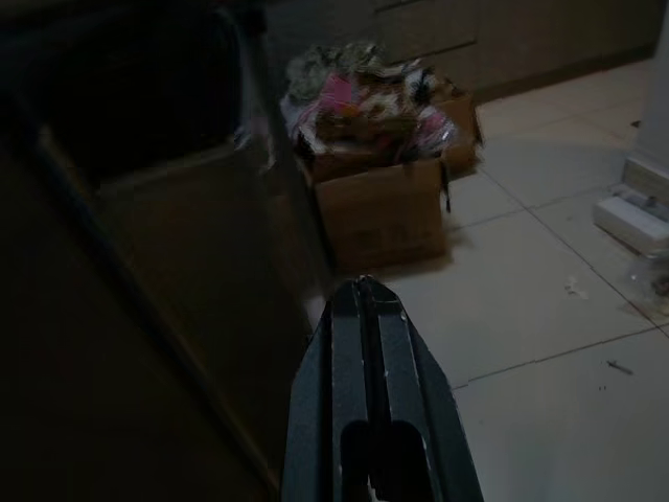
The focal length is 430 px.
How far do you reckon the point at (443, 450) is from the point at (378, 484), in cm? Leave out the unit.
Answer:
1.4
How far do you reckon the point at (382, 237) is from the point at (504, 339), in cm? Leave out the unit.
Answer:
34.8
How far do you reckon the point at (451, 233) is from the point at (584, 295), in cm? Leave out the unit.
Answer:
35.4
